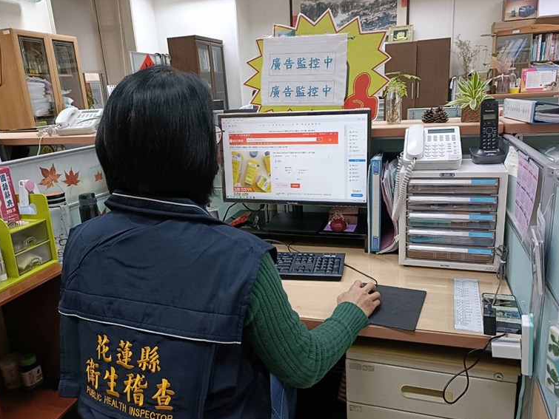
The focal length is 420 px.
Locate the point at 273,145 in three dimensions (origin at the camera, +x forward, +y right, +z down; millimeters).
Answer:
(1534, -22, -231)

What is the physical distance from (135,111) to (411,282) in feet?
3.01

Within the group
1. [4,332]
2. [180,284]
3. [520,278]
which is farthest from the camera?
[4,332]

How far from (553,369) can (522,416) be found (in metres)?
0.36

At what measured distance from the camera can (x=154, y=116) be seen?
29.0 inches

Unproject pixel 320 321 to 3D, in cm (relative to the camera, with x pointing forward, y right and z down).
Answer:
(109, 10, 29)

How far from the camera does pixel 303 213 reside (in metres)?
1.74

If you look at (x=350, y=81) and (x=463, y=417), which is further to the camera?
(x=350, y=81)

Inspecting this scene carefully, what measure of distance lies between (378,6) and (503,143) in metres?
4.49

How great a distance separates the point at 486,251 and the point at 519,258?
197mm

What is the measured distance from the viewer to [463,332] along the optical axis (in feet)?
3.24

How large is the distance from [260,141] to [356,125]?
0.35 metres

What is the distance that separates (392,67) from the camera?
4.78 metres

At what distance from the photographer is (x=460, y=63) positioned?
4.98 m

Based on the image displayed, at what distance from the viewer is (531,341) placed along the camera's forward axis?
2.78 feet

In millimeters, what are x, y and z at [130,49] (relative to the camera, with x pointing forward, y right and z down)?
(5200, -1831, -1967)

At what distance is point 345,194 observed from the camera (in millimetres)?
1497

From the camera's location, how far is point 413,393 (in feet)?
3.64

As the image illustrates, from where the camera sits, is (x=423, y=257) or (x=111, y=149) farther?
(x=423, y=257)

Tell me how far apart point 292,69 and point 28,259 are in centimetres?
112

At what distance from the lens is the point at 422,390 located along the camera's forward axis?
1.10 metres

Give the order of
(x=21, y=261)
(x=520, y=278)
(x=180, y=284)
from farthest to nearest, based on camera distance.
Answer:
(x=21, y=261) → (x=520, y=278) → (x=180, y=284)

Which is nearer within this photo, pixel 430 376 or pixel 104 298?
pixel 104 298
